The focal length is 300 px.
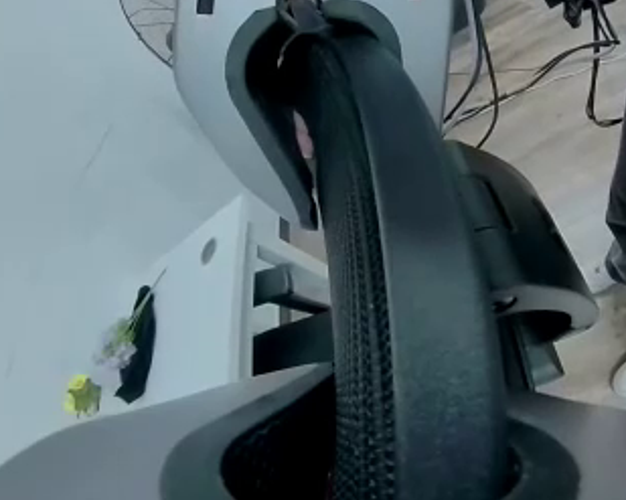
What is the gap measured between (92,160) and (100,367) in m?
0.861

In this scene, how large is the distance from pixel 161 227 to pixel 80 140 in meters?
0.530

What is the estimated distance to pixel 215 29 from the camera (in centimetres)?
10.5

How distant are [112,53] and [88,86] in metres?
0.325

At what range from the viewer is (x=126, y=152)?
1.330m

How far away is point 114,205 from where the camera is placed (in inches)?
47.89

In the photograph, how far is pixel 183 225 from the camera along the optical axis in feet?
4.786

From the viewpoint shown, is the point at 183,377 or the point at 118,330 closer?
the point at 183,377

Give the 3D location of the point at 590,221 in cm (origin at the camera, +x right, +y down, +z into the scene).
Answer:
(108.1, -8.7, 90.9)

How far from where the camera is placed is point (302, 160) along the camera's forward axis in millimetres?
142

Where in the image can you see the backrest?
[519,233]

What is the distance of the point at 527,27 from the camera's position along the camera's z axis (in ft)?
4.315

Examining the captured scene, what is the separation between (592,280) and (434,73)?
4.074 ft

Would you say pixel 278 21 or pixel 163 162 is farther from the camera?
pixel 163 162

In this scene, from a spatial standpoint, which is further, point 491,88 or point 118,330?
point 491,88

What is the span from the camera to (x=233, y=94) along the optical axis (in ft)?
0.398

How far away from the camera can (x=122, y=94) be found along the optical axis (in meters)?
1.391

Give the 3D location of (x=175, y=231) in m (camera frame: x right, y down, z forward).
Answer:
(-0.648, -0.077, 1.413)
